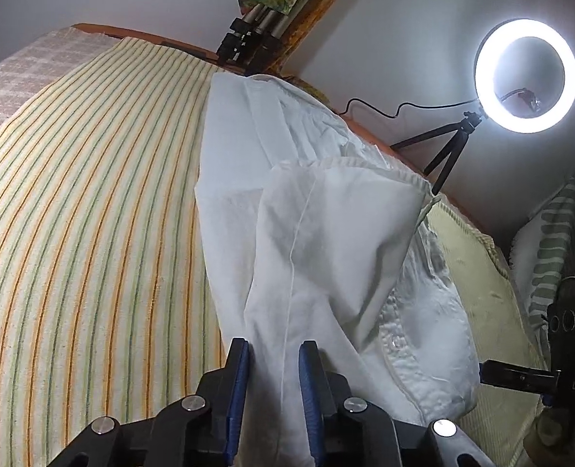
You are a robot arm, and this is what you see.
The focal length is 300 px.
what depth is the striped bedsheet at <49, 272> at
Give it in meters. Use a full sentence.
In camera coordinates, the striped bedsheet at <49, 272> has a depth of 0.113 m.

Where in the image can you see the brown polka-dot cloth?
The camera can't see the brown polka-dot cloth from here.

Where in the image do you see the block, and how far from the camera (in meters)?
No block in view, so I can't say.

